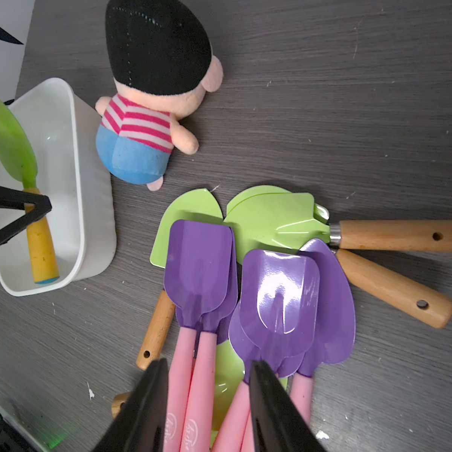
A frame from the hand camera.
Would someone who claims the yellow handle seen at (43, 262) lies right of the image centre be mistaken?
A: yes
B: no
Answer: A
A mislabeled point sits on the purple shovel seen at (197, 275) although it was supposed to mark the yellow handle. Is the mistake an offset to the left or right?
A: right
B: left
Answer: A
